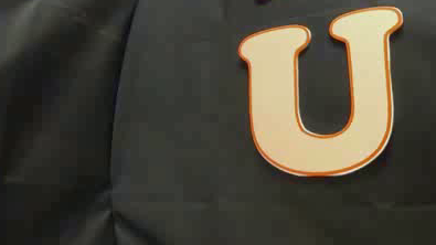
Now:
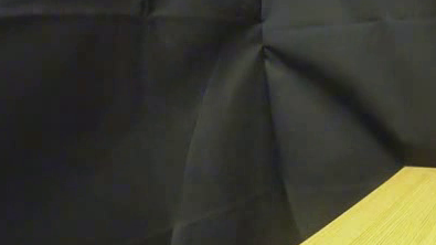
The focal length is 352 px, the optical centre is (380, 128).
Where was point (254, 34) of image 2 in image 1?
[103, 200]
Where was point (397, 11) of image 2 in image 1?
[224, 194]
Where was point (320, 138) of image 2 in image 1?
out of view
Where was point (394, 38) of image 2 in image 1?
[222, 220]
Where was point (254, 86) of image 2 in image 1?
out of view
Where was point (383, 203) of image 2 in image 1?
out of view
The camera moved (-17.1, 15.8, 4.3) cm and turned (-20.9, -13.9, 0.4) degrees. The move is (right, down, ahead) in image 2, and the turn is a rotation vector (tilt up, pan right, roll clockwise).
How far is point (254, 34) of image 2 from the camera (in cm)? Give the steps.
Same point in image 1: (103, 200)
Lens distortion: too large to triangulate
Estimated depth ≈ 67.1 cm
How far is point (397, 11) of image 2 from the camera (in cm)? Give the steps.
Same point in image 1: (224, 194)
Lens distortion: too large to triangulate
Estimated depth ≈ 64.3 cm
